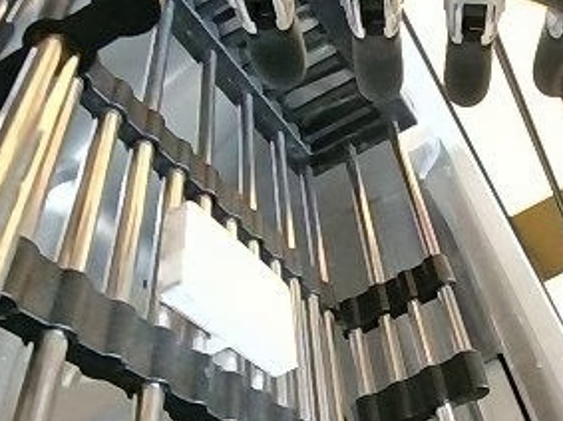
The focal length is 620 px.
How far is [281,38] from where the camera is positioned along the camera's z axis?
169 mm

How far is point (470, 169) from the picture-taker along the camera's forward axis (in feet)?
1.655

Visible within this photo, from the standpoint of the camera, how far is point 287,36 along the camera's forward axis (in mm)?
170

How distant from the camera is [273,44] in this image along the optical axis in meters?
0.169

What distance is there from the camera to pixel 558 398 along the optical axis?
32.8 cm
